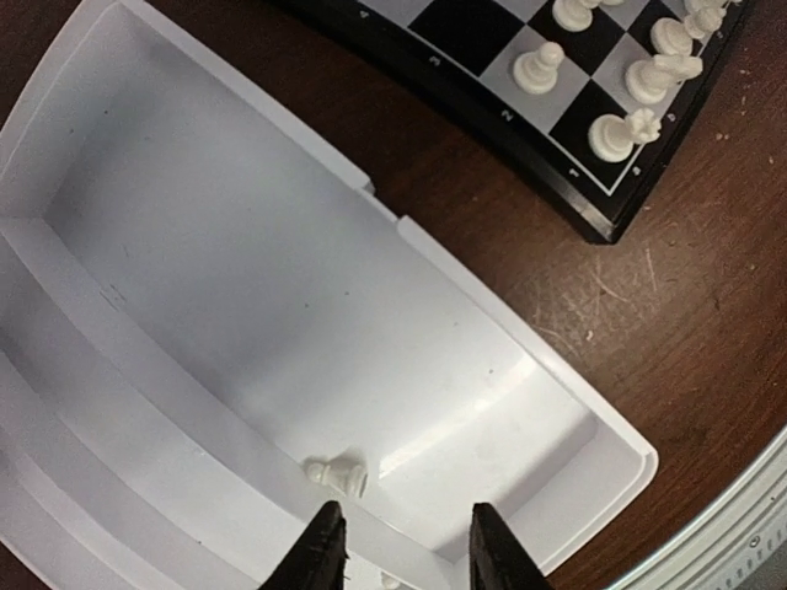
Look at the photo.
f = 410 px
Query: How far forward must the end effector still travel before its fingertips draw even with the board at pixel (x=455, y=48)? Measure in mm.
Result: 90 millimetres
Query: How far forward must the end effector still travel before its fingertips draw even with the white plastic tray at pixel (x=223, y=318)? Measure in mm.
Result: 73 millimetres
Query: Sideways, where's the board at pixel (x=455, y=48) compared to the fingertips? Measure in mm.
Result: right by 16 millimetres
Query: If the gripper were to line up with the white plastic tray at pixel (x=223, y=318), would it shift left or right?
Result: left
